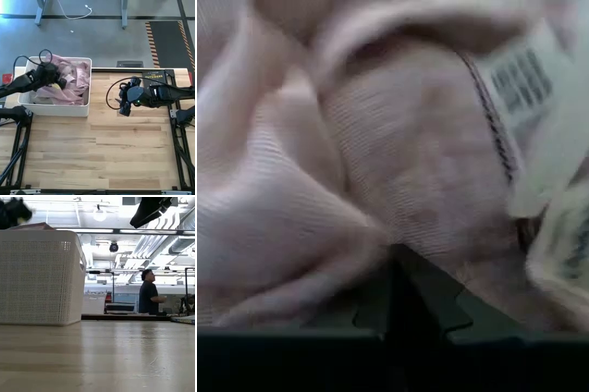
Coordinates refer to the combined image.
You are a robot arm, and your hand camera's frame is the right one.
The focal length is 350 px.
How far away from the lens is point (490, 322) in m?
0.062

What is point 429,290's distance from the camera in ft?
0.243

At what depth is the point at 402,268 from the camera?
0.282ft

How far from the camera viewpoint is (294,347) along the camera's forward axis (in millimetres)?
33

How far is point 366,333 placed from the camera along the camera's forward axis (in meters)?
0.035

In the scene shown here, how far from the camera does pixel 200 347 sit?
33 mm

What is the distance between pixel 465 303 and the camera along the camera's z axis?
6.8 cm

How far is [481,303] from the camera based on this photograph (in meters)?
0.069
